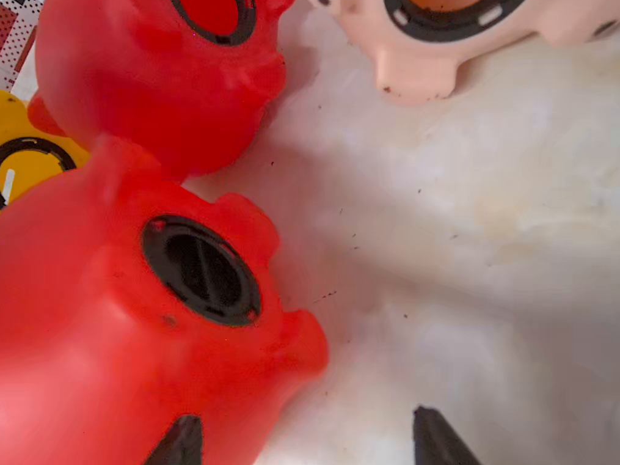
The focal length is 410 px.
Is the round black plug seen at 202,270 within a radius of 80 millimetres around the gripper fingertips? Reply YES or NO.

YES

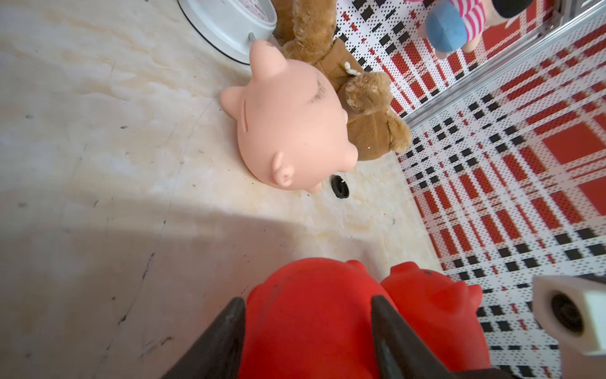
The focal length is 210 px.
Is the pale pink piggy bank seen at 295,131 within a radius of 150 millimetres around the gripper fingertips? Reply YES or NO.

YES

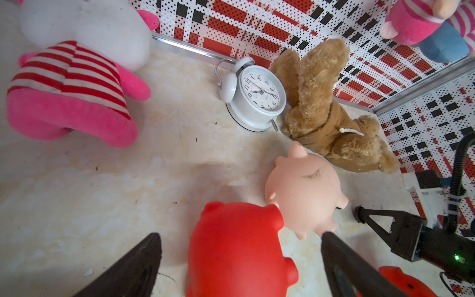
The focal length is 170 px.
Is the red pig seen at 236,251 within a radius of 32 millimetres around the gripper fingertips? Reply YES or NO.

NO

